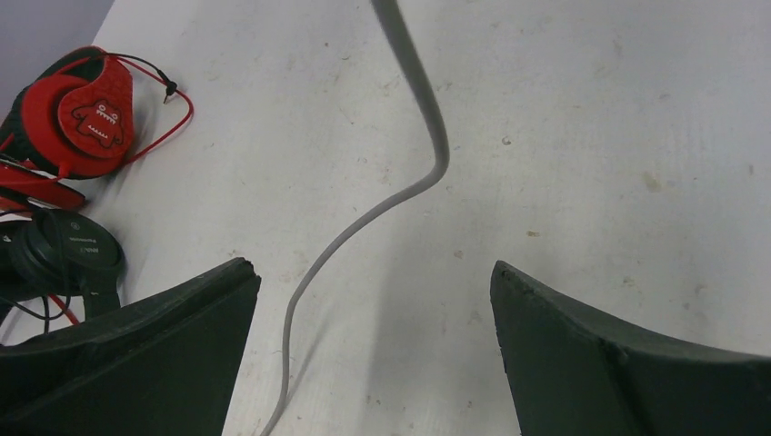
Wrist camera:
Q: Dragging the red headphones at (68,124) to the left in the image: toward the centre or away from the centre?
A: away from the centre
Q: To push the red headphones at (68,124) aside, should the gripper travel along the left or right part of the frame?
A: left
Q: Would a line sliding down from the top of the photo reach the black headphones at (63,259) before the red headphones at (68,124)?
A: no
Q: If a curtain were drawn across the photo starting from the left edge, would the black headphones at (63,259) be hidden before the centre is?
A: yes
